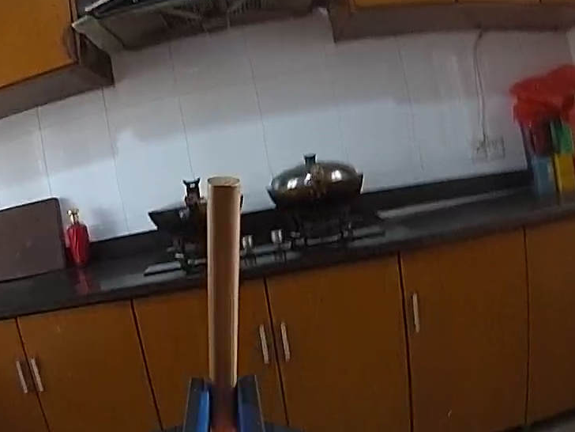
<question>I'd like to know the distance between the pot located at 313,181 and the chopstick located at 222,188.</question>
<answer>It comes to 1363 mm.</answer>
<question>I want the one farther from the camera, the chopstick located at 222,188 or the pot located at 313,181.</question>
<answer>My answer is the pot.</answer>
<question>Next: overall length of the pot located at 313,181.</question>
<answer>Maybe 282 mm.</answer>
